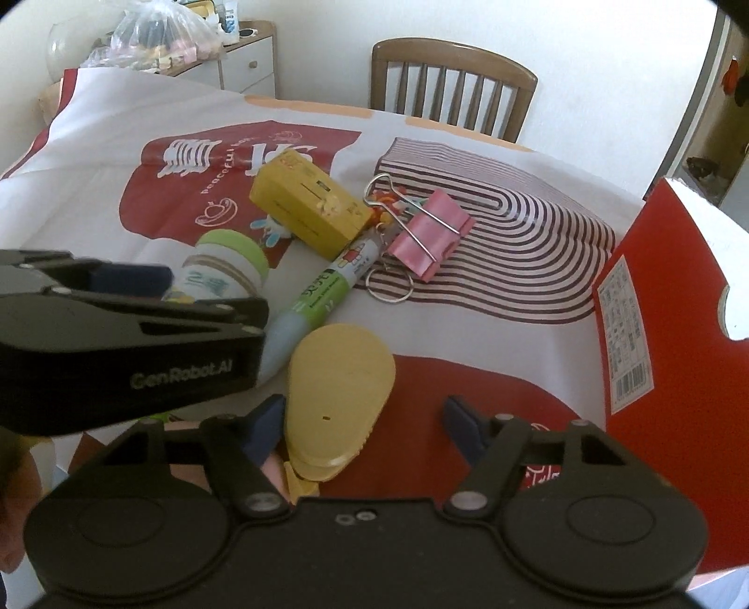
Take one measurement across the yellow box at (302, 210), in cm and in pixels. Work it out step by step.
Real span ≈ 4.1 cm
Edges: (288, 229), (329, 176)
Apparent span = √((329 - 288)² + (229 - 176)²) = 67 px
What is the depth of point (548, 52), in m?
0.643
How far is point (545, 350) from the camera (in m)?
0.189
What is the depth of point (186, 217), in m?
0.235
